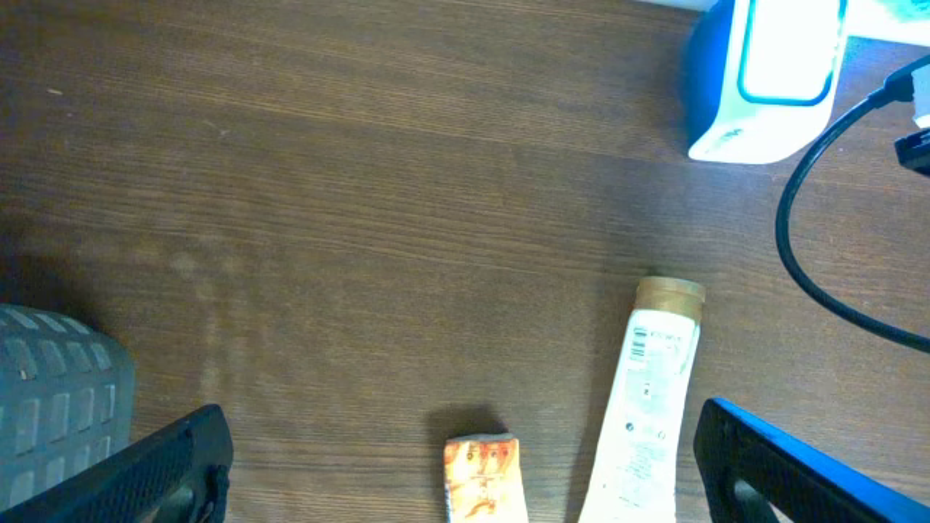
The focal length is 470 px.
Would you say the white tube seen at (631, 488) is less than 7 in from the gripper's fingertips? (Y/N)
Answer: N
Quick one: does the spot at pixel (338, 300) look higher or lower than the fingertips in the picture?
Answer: higher
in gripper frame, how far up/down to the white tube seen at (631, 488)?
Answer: 8.8 in down
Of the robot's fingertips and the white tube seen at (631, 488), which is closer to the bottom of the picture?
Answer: the white tube seen at (631, 488)
